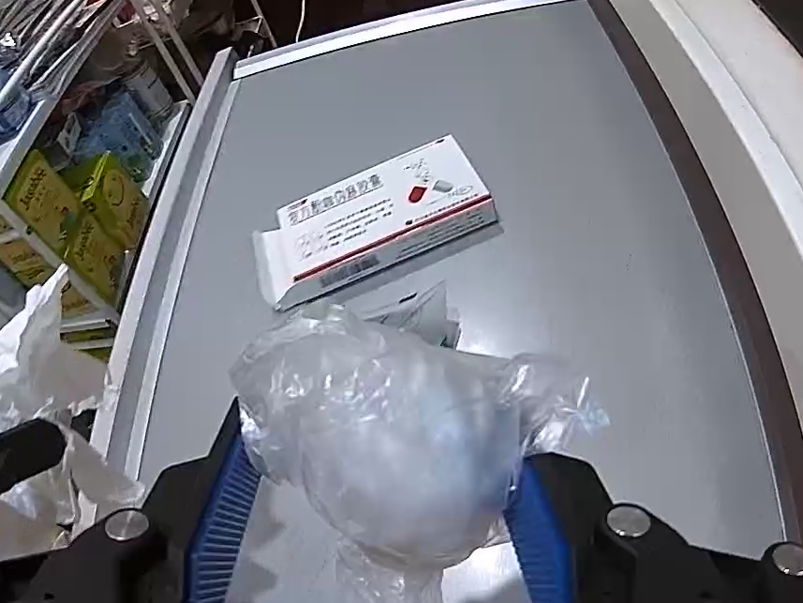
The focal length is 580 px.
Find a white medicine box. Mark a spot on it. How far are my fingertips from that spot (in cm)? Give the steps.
Where the fingertips would meet: at (383, 437), depth ≈ 12.9 cm
White medicine box: at (385, 216), depth ≈ 34.8 cm
Forward = object depth - fingertip depth = 34.8 - 12.9 = 21.9 cm
Right of the fingertips ≈ 0.3 cm
Down from the fingertips ≈ -7.4 cm
Distance = sqrt(forward^2 + right^2 + down^2) = sqrt(21.9^2 + 0.3^2 + (-7.4)^2) = 23.1 cm
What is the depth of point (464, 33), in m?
0.482
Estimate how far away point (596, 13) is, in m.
0.446
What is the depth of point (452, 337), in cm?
30.4
